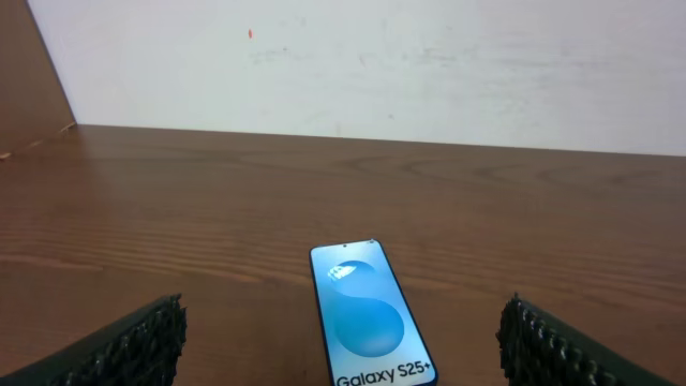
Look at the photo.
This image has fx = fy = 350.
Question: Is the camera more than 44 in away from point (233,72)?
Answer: Nope.

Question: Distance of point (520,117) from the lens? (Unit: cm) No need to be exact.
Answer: It's about 58 cm away.

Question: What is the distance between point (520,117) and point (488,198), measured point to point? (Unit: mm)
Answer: Somewhere around 210 mm.

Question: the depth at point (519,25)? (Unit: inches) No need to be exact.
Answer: Its depth is about 20 in.

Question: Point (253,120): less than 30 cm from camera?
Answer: Nope.

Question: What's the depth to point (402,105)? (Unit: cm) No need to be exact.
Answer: Looks like 58 cm.

